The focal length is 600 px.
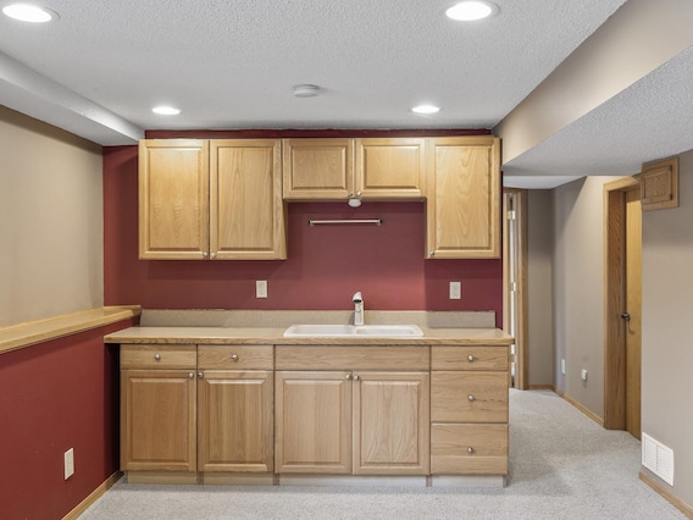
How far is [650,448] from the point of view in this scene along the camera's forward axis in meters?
3.43

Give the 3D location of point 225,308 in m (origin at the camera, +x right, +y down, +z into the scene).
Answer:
(-0.81, 0.32, 3.97)

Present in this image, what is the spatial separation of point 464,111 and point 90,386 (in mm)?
2596

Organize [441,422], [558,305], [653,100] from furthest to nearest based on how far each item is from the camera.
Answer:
[558,305], [441,422], [653,100]

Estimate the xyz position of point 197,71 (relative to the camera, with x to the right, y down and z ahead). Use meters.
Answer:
(-0.68, -0.86, 2.73)

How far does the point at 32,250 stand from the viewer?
3186 millimetres

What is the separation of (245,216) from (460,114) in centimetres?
144

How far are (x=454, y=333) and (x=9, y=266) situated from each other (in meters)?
2.42

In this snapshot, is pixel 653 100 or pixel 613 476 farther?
pixel 613 476

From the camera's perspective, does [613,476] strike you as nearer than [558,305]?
Yes

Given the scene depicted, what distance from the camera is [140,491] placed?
11.2 ft

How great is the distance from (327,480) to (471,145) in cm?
216

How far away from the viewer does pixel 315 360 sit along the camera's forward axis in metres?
3.40

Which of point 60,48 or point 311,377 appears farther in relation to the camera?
point 311,377

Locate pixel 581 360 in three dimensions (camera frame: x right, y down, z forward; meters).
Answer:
(2.03, 0.87, 5.12)

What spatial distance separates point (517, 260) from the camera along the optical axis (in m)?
5.91

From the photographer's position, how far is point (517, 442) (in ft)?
13.9

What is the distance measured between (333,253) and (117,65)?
1.80 meters

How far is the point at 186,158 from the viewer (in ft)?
12.1

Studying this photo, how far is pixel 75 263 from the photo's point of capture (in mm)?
3629

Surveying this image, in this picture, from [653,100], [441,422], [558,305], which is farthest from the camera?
[558,305]

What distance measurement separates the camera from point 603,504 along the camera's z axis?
10.5ft

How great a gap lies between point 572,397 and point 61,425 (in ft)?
13.7
